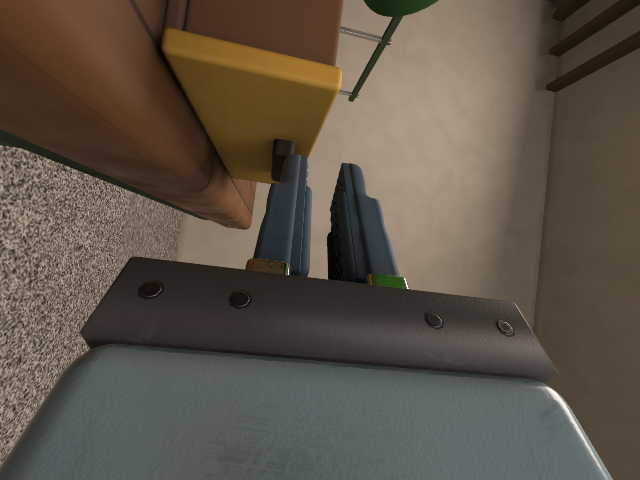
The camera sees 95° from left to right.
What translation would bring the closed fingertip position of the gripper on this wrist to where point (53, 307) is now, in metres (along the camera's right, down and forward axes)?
(-1.188, 0.330, 1.155)

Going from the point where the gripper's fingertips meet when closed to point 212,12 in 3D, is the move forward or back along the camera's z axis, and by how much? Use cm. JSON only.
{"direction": "back", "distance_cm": 5.8}

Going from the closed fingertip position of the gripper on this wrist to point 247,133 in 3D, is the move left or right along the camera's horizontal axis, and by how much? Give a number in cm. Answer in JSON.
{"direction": "left", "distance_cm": 3.6}

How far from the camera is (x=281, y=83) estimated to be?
0.316 ft

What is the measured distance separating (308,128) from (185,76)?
5.1 centimetres

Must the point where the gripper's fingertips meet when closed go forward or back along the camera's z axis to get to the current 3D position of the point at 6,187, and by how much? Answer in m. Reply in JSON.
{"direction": "forward", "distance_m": 0.852}

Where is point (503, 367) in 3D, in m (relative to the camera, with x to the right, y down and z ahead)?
(0.038, 0.026, 0.061)

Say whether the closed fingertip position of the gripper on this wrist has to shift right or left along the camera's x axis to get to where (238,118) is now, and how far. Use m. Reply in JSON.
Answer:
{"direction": "left", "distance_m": 0.035}

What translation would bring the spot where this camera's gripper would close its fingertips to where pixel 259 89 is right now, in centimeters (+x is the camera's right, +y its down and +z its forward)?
(-2.1, -2.3, -4.9)

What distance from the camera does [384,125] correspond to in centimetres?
340.4

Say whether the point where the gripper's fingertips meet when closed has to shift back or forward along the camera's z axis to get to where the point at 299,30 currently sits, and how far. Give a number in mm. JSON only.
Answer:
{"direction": "back", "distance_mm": 53}

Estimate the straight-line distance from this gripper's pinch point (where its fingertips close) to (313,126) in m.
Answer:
0.032

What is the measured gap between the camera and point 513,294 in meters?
3.658

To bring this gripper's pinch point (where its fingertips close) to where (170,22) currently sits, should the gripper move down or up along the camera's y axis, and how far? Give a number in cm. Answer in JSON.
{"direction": "up", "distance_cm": 3.8}

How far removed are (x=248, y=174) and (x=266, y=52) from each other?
0.471ft

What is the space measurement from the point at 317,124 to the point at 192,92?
4.9 centimetres

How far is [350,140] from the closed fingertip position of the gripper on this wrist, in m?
3.381

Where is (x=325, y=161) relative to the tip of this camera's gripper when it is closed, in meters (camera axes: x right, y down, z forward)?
(0.062, -0.848, 3.123)

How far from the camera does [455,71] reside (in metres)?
3.577

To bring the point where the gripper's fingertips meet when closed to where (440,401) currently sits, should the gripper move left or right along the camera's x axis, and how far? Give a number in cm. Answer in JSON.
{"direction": "right", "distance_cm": 2.2}
